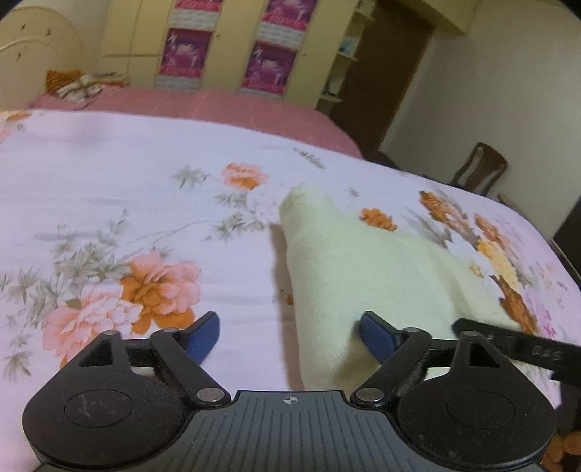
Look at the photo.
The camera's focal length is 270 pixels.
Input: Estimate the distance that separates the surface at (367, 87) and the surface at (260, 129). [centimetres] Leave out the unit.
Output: 222.4
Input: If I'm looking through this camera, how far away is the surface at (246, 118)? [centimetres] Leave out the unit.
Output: 124.3
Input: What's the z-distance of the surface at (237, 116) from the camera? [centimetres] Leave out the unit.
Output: 123.3
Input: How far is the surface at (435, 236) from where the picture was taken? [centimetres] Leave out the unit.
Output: 35.4
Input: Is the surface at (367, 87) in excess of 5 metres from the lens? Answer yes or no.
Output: No.
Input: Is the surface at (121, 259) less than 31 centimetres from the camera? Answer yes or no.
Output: Yes.
